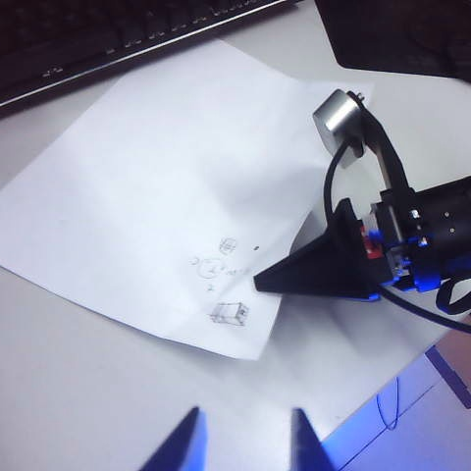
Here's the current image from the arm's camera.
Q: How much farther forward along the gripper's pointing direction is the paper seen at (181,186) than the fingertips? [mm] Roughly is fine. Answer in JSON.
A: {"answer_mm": 254}
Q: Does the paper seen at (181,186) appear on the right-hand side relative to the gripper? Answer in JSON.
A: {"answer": false}
